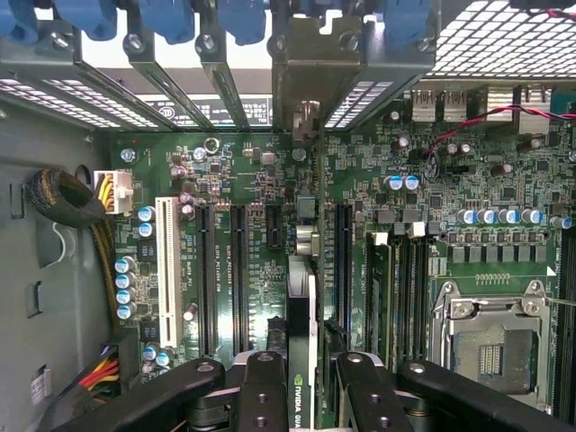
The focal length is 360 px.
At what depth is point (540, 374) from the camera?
0.224 m

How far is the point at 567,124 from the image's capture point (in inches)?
8.47

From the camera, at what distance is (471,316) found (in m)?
0.218

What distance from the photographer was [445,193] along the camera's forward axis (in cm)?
21.4

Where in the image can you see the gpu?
(302,333)

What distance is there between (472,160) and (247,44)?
17.0 centimetres

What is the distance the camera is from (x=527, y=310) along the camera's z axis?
0.711ft

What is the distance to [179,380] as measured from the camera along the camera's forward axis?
3.64 inches

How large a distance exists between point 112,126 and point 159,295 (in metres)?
0.097

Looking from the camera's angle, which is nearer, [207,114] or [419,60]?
[419,60]

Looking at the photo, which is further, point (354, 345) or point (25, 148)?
point (354, 345)

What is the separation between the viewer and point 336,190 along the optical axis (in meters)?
0.212

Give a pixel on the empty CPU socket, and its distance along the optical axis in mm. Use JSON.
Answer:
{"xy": [486, 346], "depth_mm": 220}

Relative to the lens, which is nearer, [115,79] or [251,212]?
[115,79]

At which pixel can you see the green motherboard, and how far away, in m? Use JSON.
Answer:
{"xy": [234, 180], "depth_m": 0.210}

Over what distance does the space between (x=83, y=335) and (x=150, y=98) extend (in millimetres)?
131

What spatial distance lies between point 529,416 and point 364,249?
0.142m

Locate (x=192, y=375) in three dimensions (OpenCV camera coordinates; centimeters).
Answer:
(-2.6, 4.2, 9.5)

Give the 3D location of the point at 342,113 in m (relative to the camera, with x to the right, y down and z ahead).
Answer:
(0.025, -0.049, 0.162)

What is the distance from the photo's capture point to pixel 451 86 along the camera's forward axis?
0.186m
